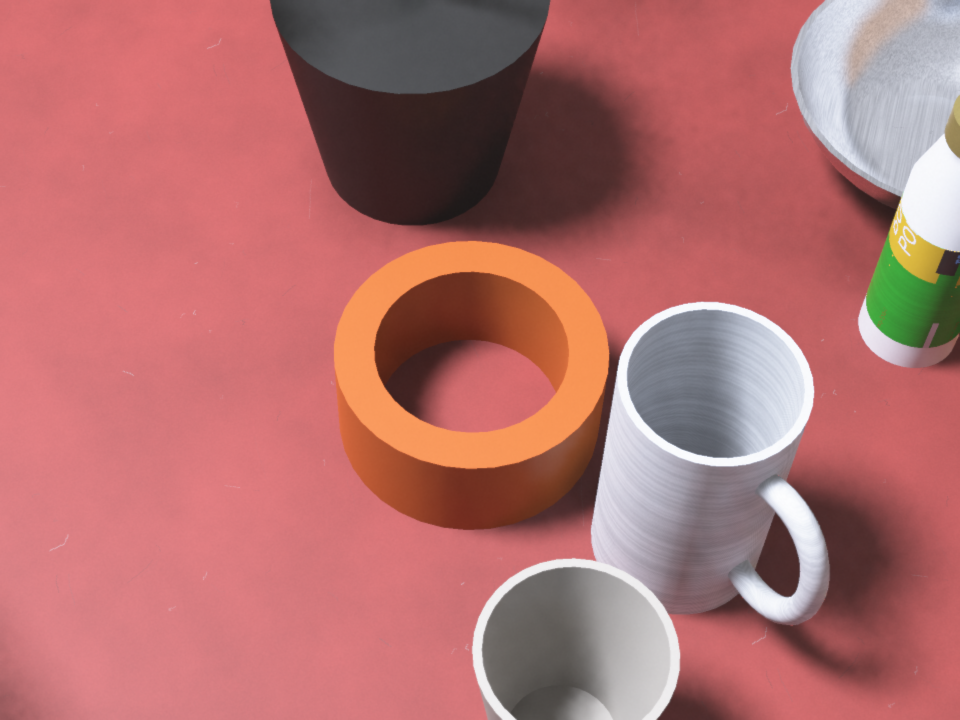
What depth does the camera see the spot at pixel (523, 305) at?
678mm
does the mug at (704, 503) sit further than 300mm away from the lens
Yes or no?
yes
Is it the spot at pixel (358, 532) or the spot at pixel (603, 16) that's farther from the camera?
the spot at pixel (603, 16)
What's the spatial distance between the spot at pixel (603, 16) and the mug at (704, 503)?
334mm
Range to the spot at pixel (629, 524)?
603mm
